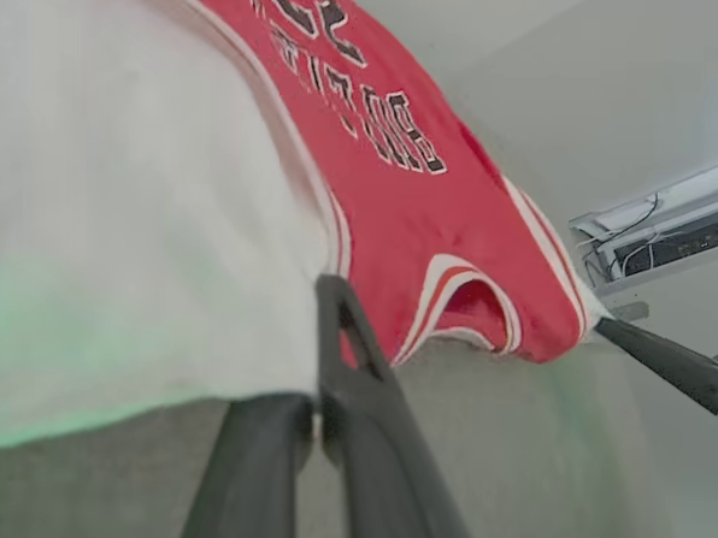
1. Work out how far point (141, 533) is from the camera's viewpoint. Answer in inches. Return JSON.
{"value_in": 5.7}
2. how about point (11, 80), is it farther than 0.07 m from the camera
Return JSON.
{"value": true}
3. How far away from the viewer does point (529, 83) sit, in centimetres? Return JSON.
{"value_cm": 75.7}
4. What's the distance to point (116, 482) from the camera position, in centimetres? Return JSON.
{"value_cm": 14.3}
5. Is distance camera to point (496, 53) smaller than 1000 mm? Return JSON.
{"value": true}
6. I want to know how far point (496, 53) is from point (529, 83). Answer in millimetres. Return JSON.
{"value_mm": 96}
